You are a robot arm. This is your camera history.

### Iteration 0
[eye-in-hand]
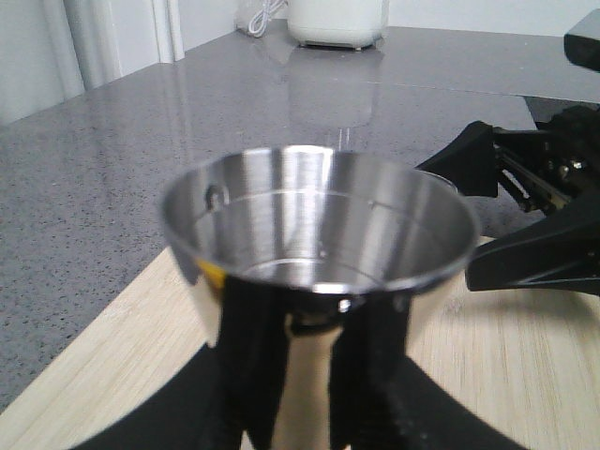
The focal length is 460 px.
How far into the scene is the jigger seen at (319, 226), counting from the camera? 4.6 inches
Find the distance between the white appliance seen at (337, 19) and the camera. 36.4 inches

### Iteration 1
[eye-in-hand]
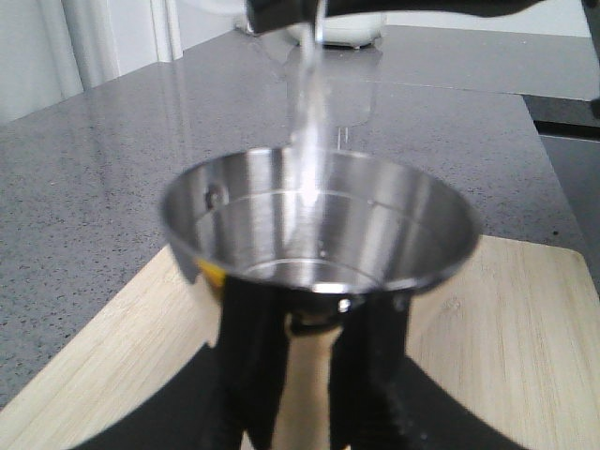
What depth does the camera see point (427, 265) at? 5.0 inches
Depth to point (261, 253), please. 5.8 inches
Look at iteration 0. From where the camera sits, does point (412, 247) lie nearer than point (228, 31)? yes
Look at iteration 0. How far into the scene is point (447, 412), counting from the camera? 2.6 inches
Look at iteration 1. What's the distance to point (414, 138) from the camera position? 21.9 inches
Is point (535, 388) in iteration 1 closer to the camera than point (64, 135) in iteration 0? yes
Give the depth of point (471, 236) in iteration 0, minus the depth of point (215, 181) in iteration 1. -1.8 inches
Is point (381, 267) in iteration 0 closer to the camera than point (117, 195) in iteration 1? yes
